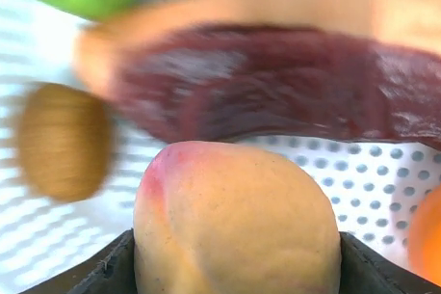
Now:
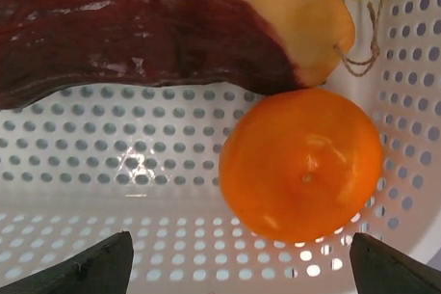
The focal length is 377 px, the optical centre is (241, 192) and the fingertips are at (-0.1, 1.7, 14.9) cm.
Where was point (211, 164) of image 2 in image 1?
[385, 222]
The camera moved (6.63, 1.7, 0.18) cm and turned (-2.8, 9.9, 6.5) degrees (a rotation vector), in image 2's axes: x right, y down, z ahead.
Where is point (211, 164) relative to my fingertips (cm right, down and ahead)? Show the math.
Match in image 1: (385, 222)
Lens distortion: small
Without the rotation = (385, 222) rotated by (2.8, -9.9, -6.5) degrees = (316, 190)
Parallax in x = 316 - 211 = 105 px
Pixels from centre = 316 - 241 = 75 px
Depth = (focal length * move right - pixels from centre * move ahead) / parallax = (377 * 6.63 - 75 * 0.18) / 105 = (2499.51 - 13.5) / 105 = 2486.01 / 105 = 23.7 cm
Right of the camera = (x - centre x) * depth / focal length = (211 - 241) * 23.7 / 377 = -1.9 cm
Down from the camera = (y - centre y) * depth / focal length = (164 - 192) * 23.7 / 377 = -1.8 cm
From the fingertips = (right, down, depth) - fingertips = (-1.9, -1.8, 23.7) - (-0.1, 1.7, 14.9) = (-1.8, -3.5, 8.8) cm
Would the fingertips close on that exact spot? no
